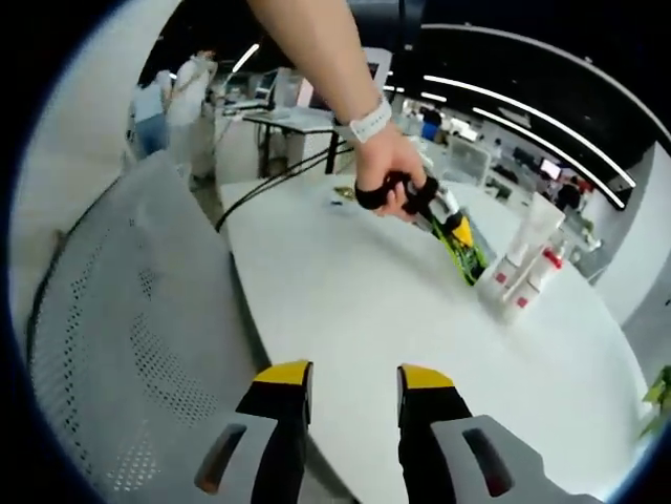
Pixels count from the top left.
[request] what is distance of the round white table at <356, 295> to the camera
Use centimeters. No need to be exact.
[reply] 27 cm
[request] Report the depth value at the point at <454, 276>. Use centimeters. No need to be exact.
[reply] 34 cm
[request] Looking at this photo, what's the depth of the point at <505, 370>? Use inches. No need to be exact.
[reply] 8 in
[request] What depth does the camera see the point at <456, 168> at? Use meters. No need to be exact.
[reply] 1.83 m
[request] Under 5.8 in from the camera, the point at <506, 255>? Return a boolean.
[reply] false
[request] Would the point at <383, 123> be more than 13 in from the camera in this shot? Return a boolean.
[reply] false
